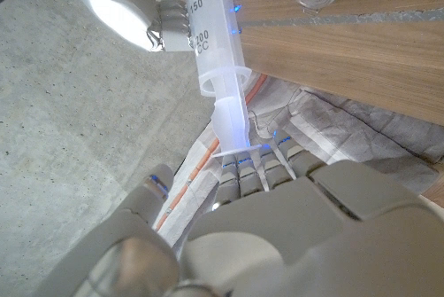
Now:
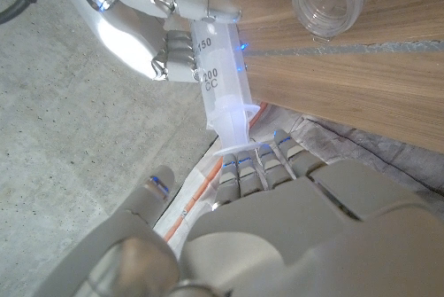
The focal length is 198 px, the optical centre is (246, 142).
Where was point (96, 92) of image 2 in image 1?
[99, 66]
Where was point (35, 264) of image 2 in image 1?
[58, 225]
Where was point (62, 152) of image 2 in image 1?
[71, 124]
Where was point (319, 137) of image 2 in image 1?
[315, 108]
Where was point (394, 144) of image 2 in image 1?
[385, 114]
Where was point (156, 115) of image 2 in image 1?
[157, 89]
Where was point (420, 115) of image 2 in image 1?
[407, 84]
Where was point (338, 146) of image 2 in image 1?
[332, 117]
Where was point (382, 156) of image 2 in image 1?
[373, 125]
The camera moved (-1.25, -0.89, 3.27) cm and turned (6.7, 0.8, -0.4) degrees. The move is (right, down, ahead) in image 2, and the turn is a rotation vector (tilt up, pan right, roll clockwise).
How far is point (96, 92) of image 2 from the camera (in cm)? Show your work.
Match in image 1: (99, 66)
Lens distortion: small, but non-square pixels can throw off triangulation
Depth ~ 65.6 cm
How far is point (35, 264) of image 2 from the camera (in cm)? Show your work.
Match in image 1: (58, 225)
Lens distortion: small, but non-square pixels can throw off triangulation
Depth ~ 70.0 cm
